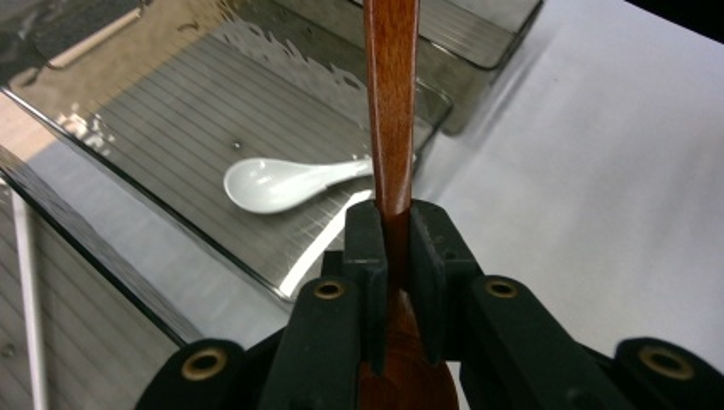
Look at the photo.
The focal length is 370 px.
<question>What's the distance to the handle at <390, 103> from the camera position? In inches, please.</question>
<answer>3.4 inches</answer>
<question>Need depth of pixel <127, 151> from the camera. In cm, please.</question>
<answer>27.7 centimetres</answer>
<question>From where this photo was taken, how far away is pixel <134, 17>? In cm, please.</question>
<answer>29.7 centimetres</answer>
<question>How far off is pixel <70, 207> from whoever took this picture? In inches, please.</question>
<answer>10.1 inches</answer>
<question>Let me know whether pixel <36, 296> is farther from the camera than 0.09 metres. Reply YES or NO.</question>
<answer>YES</answer>
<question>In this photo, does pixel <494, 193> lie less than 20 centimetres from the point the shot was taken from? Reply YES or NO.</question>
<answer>NO</answer>
